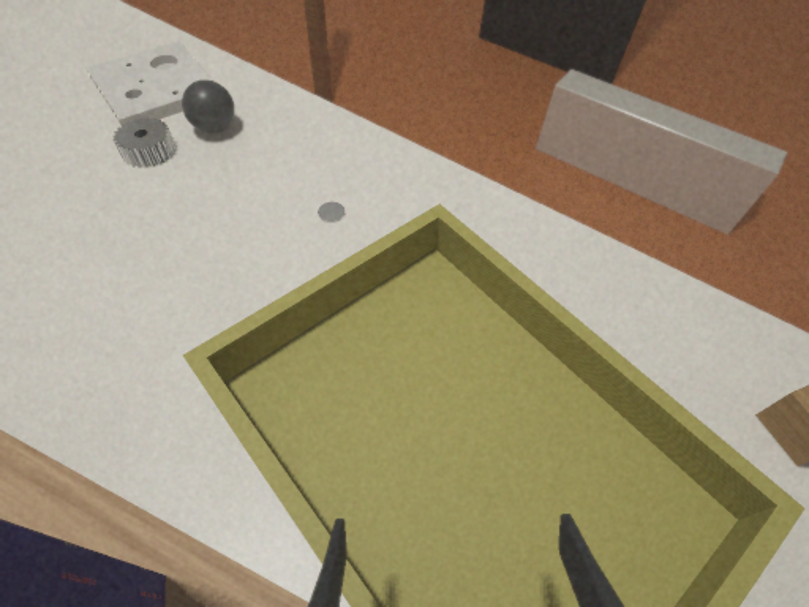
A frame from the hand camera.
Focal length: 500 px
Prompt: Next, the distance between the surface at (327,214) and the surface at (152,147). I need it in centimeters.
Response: 13.8

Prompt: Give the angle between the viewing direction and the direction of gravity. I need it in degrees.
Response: 35

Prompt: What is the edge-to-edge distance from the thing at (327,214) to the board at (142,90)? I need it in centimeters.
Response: 15.6

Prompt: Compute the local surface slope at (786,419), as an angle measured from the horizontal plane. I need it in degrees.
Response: 90

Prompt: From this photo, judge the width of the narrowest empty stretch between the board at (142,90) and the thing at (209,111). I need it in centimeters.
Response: 1.7

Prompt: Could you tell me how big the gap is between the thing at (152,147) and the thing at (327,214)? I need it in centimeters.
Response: 12.6

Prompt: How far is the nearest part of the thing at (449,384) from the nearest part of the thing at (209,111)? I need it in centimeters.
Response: 18.1

